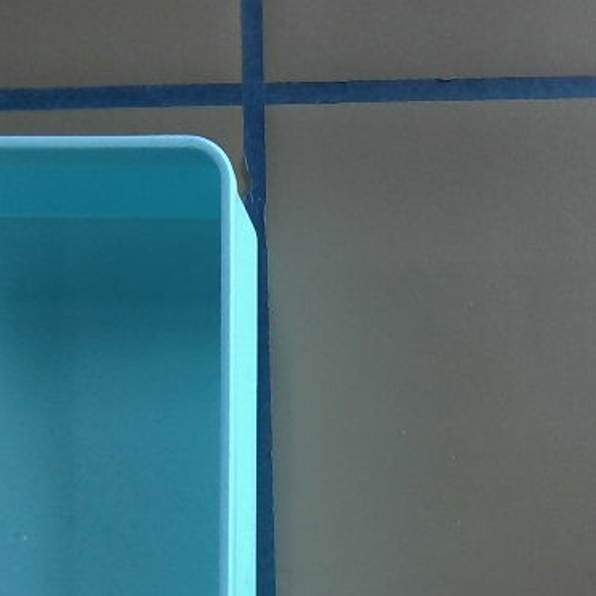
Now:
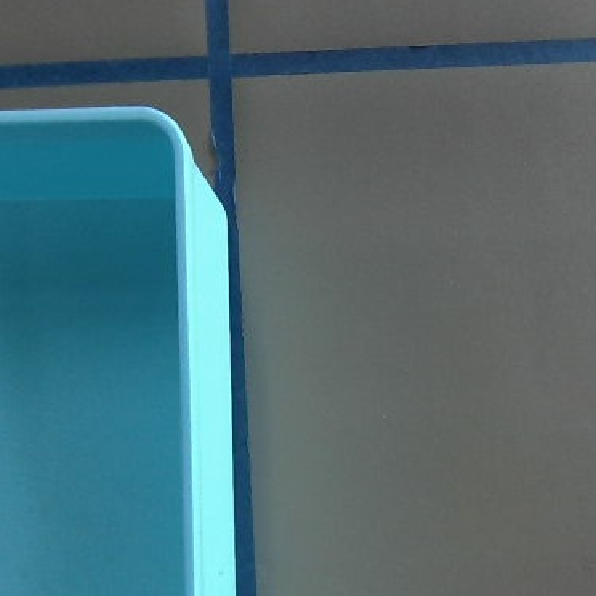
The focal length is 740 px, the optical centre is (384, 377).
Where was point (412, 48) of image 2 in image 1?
[438, 81]
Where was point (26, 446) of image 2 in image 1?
[56, 454]
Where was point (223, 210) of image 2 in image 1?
[254, 231]
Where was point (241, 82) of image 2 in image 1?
[273, 109]
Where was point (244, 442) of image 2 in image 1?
[268, 455]
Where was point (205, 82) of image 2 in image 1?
[240, 108]
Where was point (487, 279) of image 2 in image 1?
[506, 302]
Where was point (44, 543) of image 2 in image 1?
[71, 549]
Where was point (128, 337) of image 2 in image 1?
[159, 351]
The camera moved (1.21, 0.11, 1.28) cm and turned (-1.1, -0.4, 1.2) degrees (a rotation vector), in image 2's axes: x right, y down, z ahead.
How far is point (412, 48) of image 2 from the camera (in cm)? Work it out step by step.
Match in image 1: (438, 81)
Lens distortion: small
Corrected for the turn = (438, 81) rotated by (1.1, 0.4, -1.2) degrees = (437, 63)
Parallax in x = 437 − 412 = 25 px
Pixels from centre = 437 − 384 = 53 px
Depth = (focal length × move right − pixels from centre × move ahead) ÷ parallax = (740 × 1.21 − 53 × 1.28) ÷ 25 = (895.4 − 67.84) ÷ 25 = 827.56 ÷ 25 = 33.1 cm
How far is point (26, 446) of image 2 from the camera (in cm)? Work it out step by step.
Match in image 1: (56, 454)
Lens distortion: small
Corrected for the turn = (56, 454) rotated by (1.1, 0.4, -1.2) degrees = (64, 446)
Parallax in x = 64 − 26 = 38 px
Pixels from centre = 64 − 384 = -320 px
Depth = (focal length × move right − pixels from centre × move ahead) ÷ parallax = (740 × 1.21 − (-320) × 1.28) ÷ 38 = (895.4 − (-409.6)) ÷ 38 = 1305 ÷ 38 = 34.3 cm
